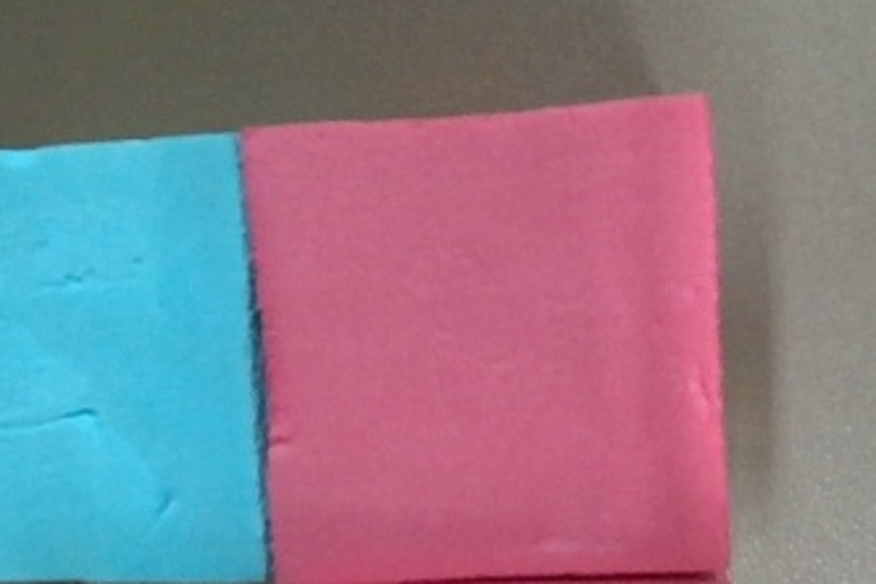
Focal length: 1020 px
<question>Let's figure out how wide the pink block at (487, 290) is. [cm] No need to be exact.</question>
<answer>About 6 cm.</answer>
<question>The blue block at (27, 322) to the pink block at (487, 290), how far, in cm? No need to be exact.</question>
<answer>approx 6 cm</answer>
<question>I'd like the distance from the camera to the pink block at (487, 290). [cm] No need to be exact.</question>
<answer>13 cm from the camera.</answer>
